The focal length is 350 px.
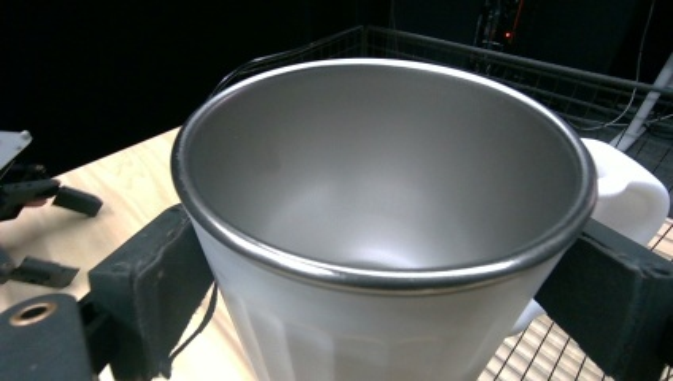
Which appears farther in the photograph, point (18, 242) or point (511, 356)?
point (18, 242)

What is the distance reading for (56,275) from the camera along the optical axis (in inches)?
11.37

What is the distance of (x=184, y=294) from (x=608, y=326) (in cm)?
8.5

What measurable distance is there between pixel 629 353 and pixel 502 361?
0.214 meters

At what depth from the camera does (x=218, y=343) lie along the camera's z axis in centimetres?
26.4

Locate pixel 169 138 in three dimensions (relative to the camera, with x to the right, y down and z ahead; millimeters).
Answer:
(-244, -75, 503)

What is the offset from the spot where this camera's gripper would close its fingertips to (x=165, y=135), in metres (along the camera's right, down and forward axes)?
(-0.262, -0.087, 0.399)

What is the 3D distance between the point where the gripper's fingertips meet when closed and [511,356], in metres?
0.212

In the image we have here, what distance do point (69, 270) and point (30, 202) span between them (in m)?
0.096

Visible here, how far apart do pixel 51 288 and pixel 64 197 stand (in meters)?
0.102

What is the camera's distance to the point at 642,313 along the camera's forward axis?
0.060 m

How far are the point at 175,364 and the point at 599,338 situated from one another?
0.270 metres

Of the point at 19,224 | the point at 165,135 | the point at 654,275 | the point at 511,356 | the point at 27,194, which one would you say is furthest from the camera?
the point at 165,135

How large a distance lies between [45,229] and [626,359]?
47.4cm

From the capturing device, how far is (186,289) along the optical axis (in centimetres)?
7.4

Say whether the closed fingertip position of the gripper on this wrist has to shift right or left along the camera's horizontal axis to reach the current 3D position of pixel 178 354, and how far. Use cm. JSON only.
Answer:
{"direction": "left", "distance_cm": 12.7}

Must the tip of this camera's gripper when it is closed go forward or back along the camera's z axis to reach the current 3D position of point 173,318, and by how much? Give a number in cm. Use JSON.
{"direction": "back", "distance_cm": 4.2}

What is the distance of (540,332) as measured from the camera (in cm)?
26.1

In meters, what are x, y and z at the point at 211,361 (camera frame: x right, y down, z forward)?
(-0.091, 0.126, 0.253)

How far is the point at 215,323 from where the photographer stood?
276 mm

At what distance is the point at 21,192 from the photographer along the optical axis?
12.50 inches

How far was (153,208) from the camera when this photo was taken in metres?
0.387

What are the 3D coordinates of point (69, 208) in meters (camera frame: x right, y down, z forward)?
(-0.282, 0.020, 0.362)

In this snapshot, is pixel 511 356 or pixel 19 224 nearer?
pixel 511 356

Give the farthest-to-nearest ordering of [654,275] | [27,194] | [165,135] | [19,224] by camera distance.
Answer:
[165,135] → [19,224] → [27,194] → [654,275]

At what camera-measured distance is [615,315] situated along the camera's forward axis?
0.211 feet
